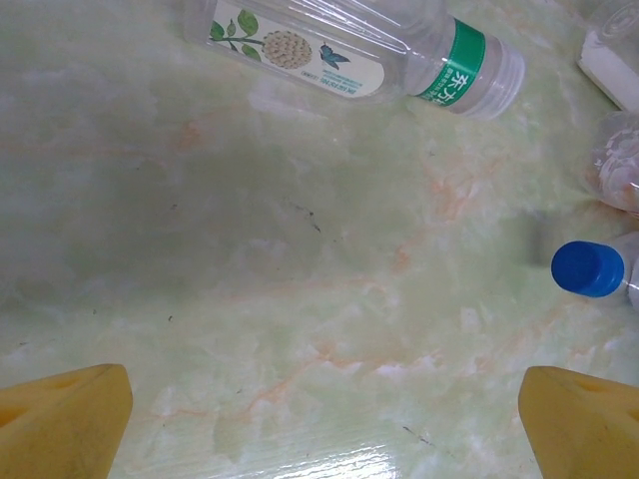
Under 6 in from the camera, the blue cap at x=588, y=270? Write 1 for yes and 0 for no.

0

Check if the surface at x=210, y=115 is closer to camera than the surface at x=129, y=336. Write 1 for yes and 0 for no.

0

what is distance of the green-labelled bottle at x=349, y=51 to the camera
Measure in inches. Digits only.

6.4

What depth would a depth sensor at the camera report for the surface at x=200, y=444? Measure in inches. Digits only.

6.3

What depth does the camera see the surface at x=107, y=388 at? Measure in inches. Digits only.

3.4

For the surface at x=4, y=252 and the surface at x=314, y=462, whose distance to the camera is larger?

surface at x=314, y=462

